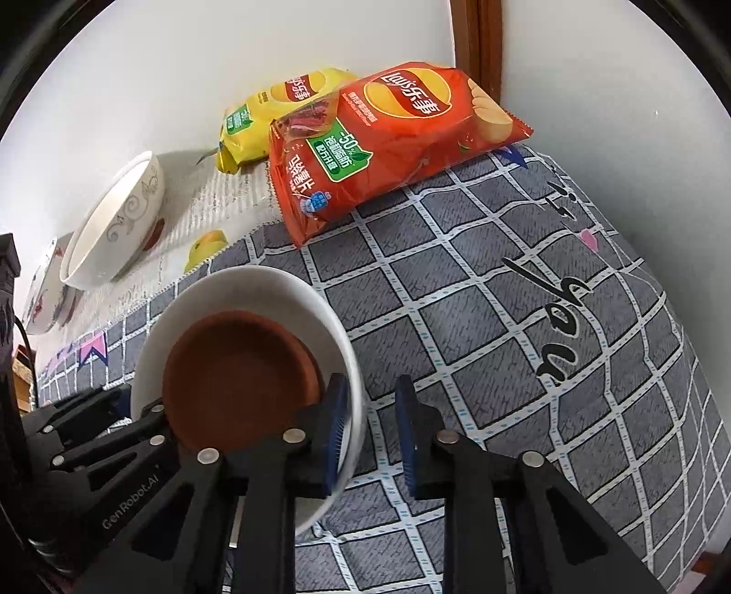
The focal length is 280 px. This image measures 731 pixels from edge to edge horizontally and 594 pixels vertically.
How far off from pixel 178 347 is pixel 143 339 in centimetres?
14.0

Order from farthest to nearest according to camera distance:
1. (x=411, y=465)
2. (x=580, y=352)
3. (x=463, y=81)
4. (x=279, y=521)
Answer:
(x=463, y=81) > (x=580, y=352) > (x=411, y=465) > (x=279, y=521)

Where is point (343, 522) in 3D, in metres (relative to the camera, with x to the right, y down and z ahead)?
(-0.014, 0.103, 0.109)

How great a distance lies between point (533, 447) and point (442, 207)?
0.161 meters

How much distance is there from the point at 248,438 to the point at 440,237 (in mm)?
159

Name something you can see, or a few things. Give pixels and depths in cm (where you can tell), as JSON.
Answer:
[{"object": "yellow chip bag", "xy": [274, 114], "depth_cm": 21.5}, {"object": "large white bowl marked LEMON", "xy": [114, 220]}, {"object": "brown clay dish", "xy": [238, 384], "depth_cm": 11.0}, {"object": "red chip bag", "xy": [379, 142], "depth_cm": 15.5}]

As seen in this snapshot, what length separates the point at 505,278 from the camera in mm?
149

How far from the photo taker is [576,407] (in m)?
0.113

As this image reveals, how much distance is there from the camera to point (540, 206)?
6.76 inches

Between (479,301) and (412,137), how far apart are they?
111 mm

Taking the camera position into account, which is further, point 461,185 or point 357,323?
point 461,185

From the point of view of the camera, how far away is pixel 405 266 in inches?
6.64

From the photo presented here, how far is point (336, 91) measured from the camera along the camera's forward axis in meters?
0.162

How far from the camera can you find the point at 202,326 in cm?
10.7

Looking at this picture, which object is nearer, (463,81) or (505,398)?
(505,398)

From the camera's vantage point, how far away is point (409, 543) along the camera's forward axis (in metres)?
0.104

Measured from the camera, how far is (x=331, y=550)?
4.25 inches

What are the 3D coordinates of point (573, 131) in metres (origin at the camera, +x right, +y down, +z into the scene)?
(0.251, -0.223, 0.227)
